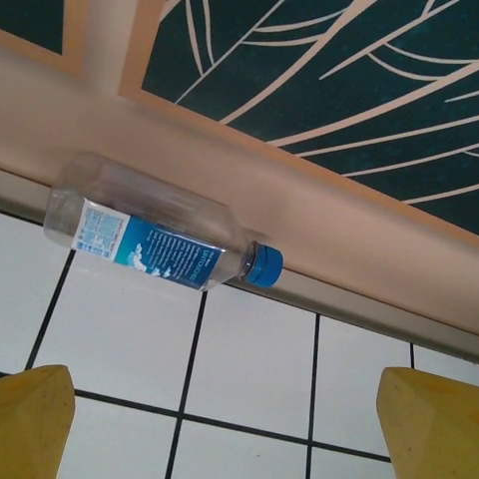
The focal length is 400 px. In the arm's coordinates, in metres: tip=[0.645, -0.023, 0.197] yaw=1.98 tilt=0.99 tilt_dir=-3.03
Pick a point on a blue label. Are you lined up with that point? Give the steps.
Blue label: pixel (140, 244)
Where the gripper would land, going straight down: (107, 418)
Error right in the picture: about 0.002 m
Error up in the picture: about 0.100 m
Picture right, in the arm's axes = (cos(yaw), sin(yaw)) = (cos(1.98), sin(1.98)) = (-0.398, 0.917)
Picture up, in the arm's axes = (-sin(yaw), cos(yaw)) = (-0.917, -0.398)
Move = error right * picture right + error up * picture up = 0.002 * (-0.398, 0.917) + 0.100 * (-0.917, -0.398) = (-0.092, -0.038) m
New position = tip + move = (0.645, -0.023) + (-0.092, -0.038) = (0.553, -0.061) m
Distance to move = sqrt((-0.092)^2 + (-0.038)^2) = 0.100 m
Lined up (within 0.02 m)? 0.100 >= 0.02, so no
